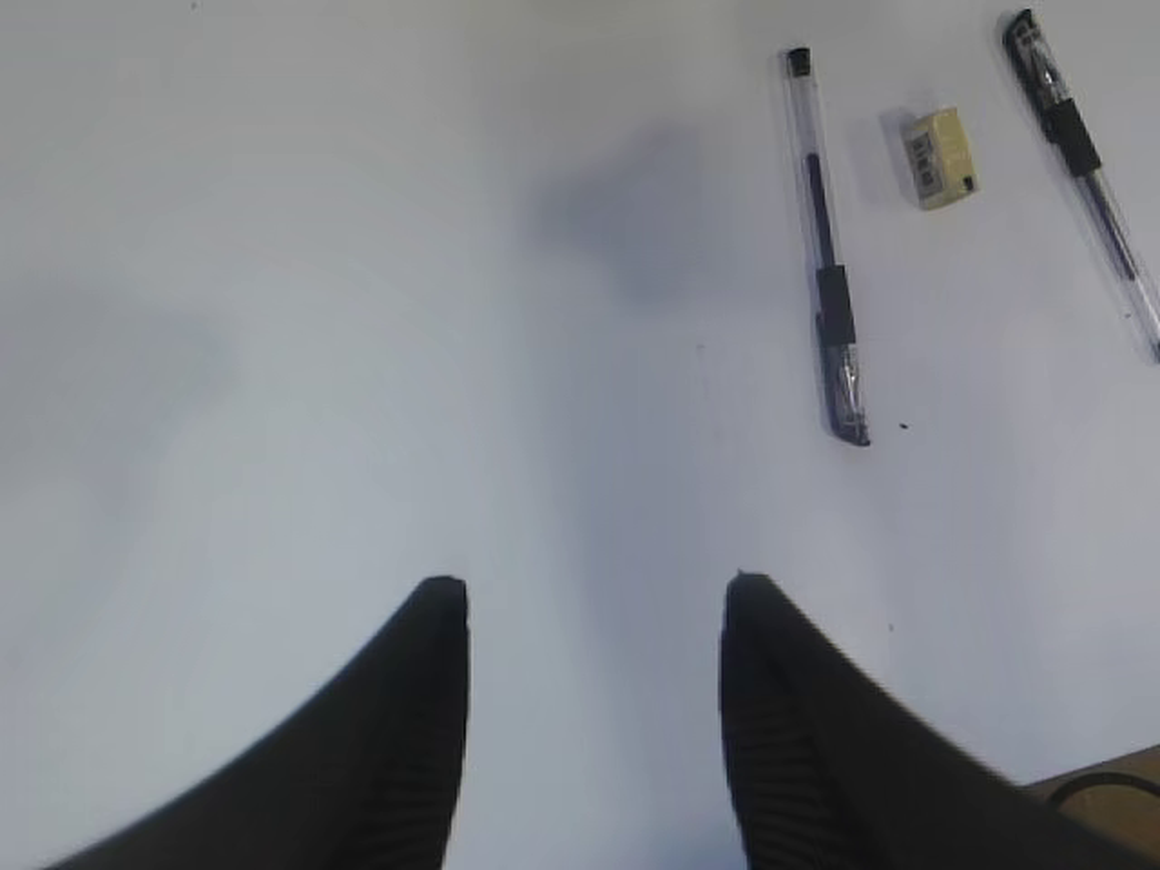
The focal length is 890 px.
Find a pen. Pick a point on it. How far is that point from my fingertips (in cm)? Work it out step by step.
Where the fingertips would meet: at (596, 641), depth ≈ 12.0 cm
Pen: at (836, 316), depth ≈ 33.3 cm
Ahead = object depth - fingertip depth = 33.3 - 12.0 = 21.3 cm
Right of the fingertips ≈ 9.3 cm
Down from the fingertips ≈ -6.5 cm
Straight-line distance = √(ahead² + right² + down²) = √(21.3² + 9.3² + (-6.5)²) = 24.1 cm
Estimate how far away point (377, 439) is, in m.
0.312
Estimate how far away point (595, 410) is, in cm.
32.4
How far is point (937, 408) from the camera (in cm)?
34.5
